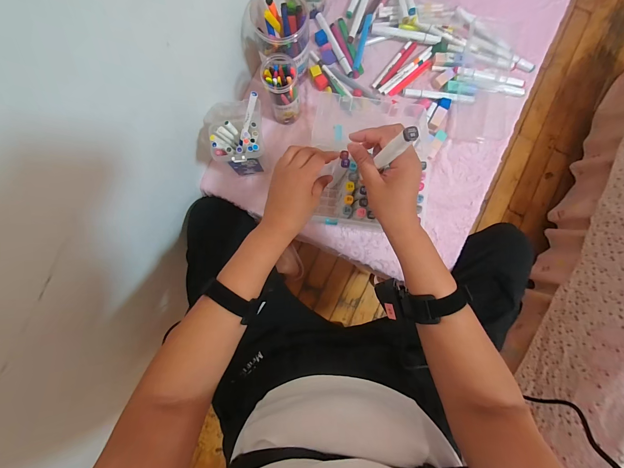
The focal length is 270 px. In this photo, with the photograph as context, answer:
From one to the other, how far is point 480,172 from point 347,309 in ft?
2.177

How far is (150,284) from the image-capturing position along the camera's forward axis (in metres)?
0.539

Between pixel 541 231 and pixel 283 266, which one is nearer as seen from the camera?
pixel 283 266

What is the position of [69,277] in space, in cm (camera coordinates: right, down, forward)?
(-31.8, 5.8, 35.6)

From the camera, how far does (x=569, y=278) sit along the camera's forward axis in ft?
2.681

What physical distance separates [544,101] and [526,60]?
2.385 feet

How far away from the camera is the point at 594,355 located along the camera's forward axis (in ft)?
2.222

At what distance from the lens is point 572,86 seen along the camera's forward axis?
113.2 cm

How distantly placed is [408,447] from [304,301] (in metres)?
0.713

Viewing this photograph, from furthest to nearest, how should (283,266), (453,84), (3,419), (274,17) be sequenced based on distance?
(283,266), (453,84), (274,17), (3,419)

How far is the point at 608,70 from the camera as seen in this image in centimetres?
115.2

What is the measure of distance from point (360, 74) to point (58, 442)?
34.28 inches

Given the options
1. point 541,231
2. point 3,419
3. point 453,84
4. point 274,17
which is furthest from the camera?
point 541,231

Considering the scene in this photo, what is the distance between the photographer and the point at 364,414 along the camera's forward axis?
1.091ft

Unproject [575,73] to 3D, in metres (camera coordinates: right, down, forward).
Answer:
(1.099, -0.669, 1.129)

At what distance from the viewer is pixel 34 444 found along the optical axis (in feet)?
1.364

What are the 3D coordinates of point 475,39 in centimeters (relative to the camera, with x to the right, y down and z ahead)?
(35.4, -42.3, 58.9)

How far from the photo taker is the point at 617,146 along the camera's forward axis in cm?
85.5

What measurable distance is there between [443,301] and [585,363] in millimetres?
702

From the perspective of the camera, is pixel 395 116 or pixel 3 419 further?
pixel 395 116

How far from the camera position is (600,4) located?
46.01 inches

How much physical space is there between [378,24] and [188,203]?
546 mm

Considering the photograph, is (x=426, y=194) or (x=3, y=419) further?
(x=426, y=194)
